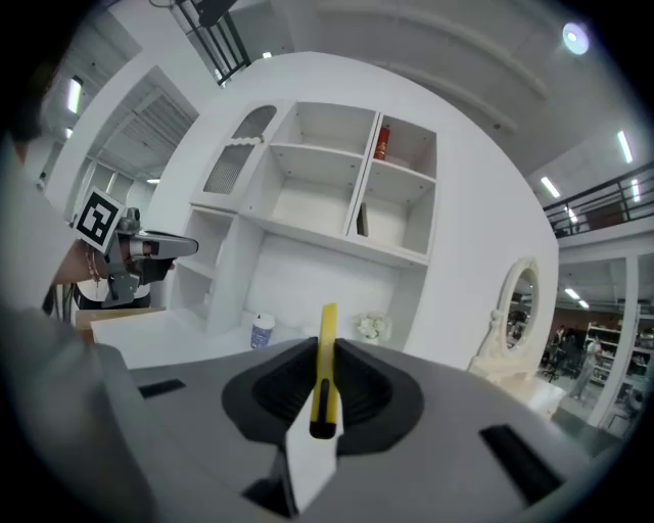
In the real scene, pixel x=392, y=158 and the slim yellow cutter seen at x=325, y=351 are separated by 0.952 meters, point to point.
With the slim yellow cutter seen at x=325, y=351 set to zero depth, pixel x=432, y=186 sits at 0.382 meters.
Straight-line distance, pixel x=300, y=311 to pixel x=418, y=206: 0.710 meters.
The camera is separated from pixel x=418, y=206 by 0.588 meters.
Measured in 3D, the distance from pixel x=432, y=186 to pixel x=225, y=316 is 0.985 meters.
Relative to the camera, pixel x=231, y=198 sits at a depth of 0.487 meters.
Between pixel x=300, y=311 and pixel x=262, y=180, the more distant from the lens is pixel x=300, y=311.
